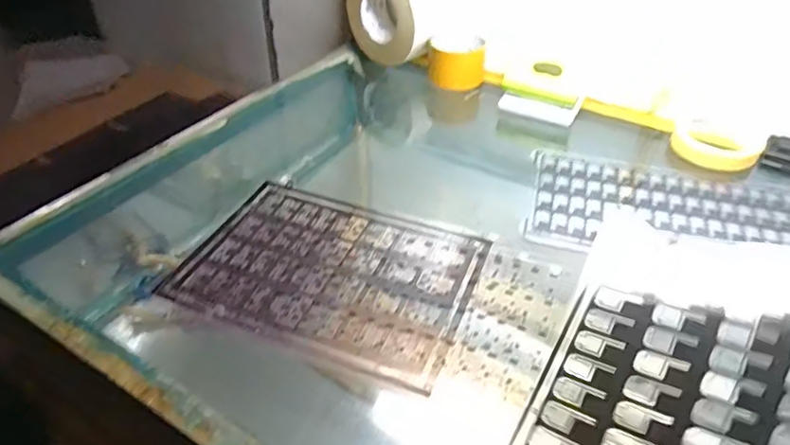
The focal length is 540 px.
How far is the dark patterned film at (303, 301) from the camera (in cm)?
48.8
